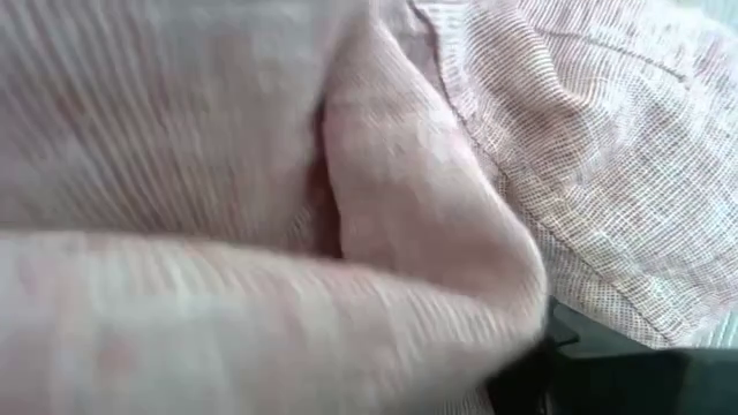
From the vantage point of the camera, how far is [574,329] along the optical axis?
2.50 inches

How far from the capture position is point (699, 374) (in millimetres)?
36

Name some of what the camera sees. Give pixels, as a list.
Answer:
- pink garment [381, 173]

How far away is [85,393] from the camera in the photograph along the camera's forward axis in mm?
37

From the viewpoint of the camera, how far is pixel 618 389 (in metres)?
0.046

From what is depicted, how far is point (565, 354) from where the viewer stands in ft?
0.187

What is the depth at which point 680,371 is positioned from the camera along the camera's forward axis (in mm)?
38

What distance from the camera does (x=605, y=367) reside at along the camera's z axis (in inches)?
1.91
